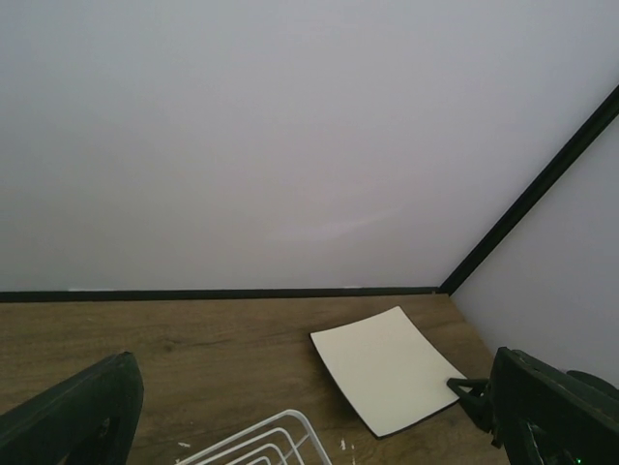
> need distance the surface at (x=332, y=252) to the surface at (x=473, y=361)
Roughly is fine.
~16 in
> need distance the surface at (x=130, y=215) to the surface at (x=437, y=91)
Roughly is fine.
~20 in
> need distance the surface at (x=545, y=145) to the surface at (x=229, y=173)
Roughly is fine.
~26 in
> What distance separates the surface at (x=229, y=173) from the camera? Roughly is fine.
Approximately 22 in.
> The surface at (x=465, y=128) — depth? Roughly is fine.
27 in, roughly.
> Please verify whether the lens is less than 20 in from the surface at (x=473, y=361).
no
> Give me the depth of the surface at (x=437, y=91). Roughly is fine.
Approximately 23 in.
